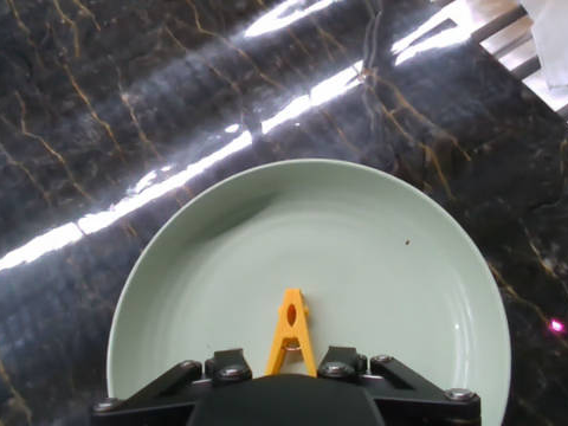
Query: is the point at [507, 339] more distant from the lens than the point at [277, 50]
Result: No
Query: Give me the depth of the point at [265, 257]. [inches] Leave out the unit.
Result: 12.2
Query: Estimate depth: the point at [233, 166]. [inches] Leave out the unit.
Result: 13.7
